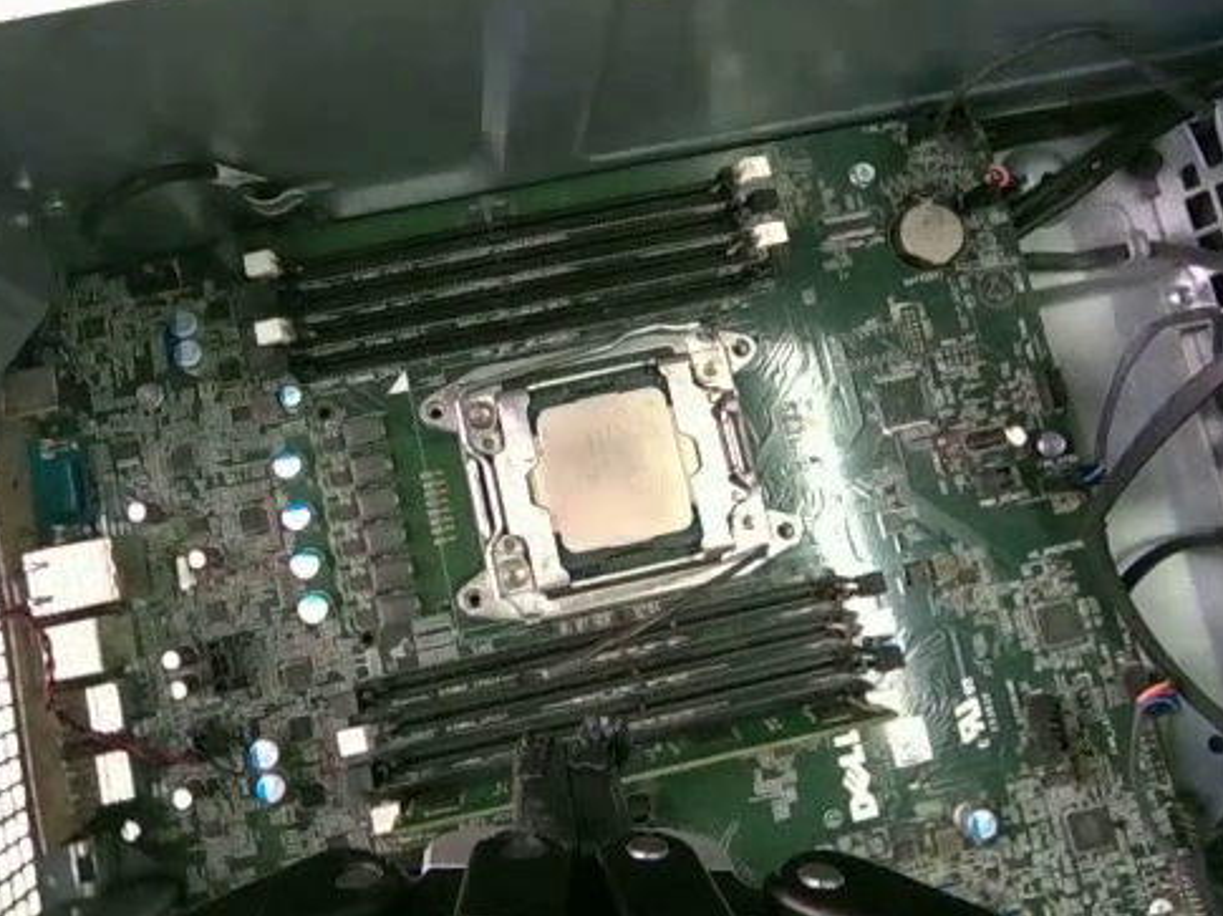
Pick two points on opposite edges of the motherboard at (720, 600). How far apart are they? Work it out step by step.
True span ≈ 29.3 cm
Edges: (77, 706), (1075, 542)
Apparent span = √((1075 − 77)² + (706 − 542)²) = 1011 px
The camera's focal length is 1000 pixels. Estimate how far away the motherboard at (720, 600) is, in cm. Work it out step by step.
Depth = focal length × true span / apparent span = 1000 × 29.3 / 1011 = 29.0 cm
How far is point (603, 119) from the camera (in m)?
0.277
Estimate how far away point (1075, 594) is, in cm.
29.8
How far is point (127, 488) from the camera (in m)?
0.292
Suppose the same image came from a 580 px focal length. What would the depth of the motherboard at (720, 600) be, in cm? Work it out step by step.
Depth = focal length × true span / apparent span = 580 × 29.3 / 1011 = 16.8 cm
